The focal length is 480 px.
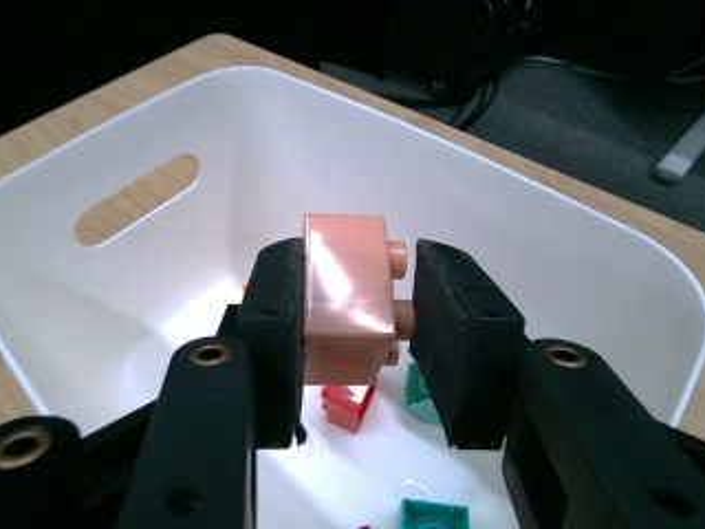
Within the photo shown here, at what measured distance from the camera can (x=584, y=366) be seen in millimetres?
72

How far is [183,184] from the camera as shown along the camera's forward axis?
1.423 feet

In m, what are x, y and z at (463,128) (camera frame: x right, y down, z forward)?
(0.362, -0.445, 1.598)

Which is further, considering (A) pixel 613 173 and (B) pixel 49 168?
(A) pixel 613 173

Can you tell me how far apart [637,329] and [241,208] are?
239 millimetres

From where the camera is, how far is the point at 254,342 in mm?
75

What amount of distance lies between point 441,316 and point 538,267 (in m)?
0.15

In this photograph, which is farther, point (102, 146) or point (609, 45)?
point (609, 45)

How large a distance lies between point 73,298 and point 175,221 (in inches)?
2.92

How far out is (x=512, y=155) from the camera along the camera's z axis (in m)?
0.45

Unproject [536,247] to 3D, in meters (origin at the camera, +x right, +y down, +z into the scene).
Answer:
(0.080, -0.007, 0.214)

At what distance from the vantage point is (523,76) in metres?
1.81

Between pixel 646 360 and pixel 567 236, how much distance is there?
5.4 cm

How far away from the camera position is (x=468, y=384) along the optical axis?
0.08 m

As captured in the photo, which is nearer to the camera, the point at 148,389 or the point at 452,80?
the point at 148,389

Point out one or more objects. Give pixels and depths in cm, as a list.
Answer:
- salmon-pink plastic brick (346, 294): 10.1 cm
- white plastic bin (51, 208): 23.0 cm

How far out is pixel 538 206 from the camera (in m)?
0.20

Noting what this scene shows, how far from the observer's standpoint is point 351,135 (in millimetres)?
251
